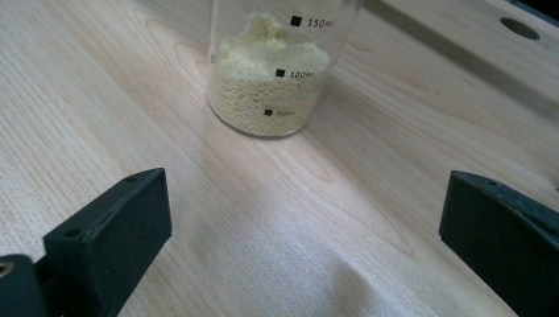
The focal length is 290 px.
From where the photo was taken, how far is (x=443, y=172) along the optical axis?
16.0 cm

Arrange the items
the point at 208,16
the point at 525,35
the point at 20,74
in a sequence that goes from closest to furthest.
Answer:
the point at 20,74, the point at 208,16, the point at 525,35

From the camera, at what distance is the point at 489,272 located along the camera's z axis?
0.07 metres

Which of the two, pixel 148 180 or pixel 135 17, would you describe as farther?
pixel 135 17

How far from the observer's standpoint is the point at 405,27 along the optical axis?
269 millimetres

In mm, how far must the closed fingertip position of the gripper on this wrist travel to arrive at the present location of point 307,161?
31

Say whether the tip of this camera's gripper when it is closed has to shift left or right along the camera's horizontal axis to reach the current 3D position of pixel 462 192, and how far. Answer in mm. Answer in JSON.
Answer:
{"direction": "right", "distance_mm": 42}

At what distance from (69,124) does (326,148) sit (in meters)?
0.12

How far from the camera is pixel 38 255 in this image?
3.64 inches

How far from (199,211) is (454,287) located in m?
0.11

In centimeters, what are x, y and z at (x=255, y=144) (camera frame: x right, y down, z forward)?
(-1.2, -0.7, 14.2)

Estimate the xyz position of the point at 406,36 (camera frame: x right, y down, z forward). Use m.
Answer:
(0.116, -0.110, 0.258)

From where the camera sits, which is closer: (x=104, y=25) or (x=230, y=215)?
(x=230, y=215)

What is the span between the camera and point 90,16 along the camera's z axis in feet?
0.57

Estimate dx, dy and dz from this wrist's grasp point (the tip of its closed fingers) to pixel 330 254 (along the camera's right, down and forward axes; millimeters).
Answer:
(12, 32, 4)

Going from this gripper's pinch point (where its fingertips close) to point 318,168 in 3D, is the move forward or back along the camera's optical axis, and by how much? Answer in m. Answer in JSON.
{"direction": "forward", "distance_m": 0.029}

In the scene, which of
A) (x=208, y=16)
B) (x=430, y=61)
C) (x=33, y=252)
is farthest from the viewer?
(x=430, y=61)

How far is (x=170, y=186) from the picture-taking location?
0.387 ft

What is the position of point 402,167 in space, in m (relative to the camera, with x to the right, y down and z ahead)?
(0.067, 0.005, 0.156)

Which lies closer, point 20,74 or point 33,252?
point 33,252

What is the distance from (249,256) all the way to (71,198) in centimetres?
7.0

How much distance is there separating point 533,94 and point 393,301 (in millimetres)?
248

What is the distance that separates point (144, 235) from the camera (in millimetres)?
74

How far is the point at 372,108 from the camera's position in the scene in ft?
0.59

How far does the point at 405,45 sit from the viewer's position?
24.5 cm

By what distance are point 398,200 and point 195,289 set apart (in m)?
0.10
